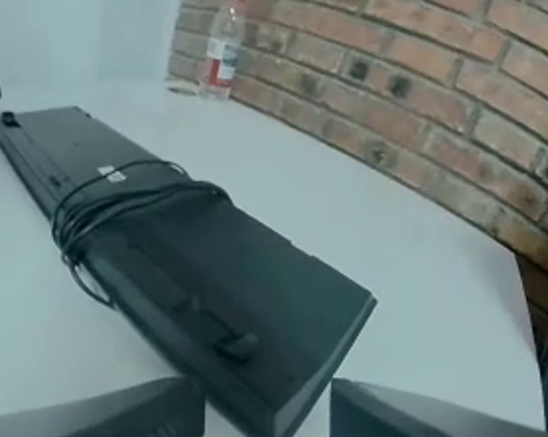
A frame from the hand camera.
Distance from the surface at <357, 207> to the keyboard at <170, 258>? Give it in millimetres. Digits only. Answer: 264
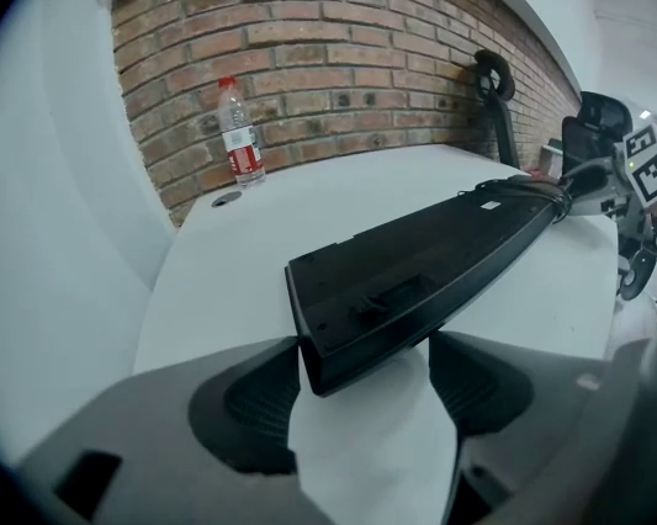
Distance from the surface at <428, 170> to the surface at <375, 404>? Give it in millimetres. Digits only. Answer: 408
